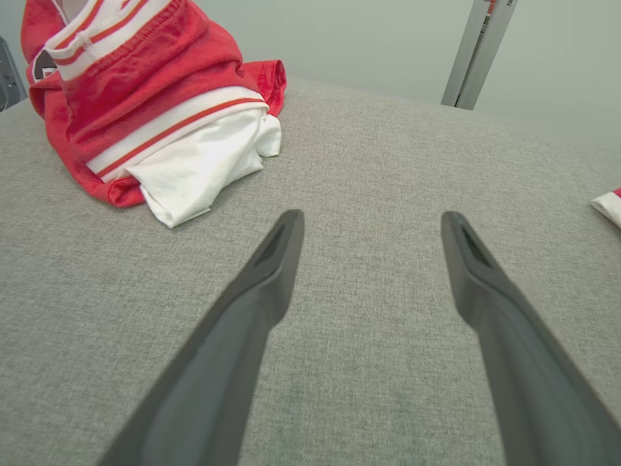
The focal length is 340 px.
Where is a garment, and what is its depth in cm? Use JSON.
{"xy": [140, 77], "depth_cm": 19.9}
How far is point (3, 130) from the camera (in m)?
0.264
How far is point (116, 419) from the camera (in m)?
0.134
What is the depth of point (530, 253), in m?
0.237
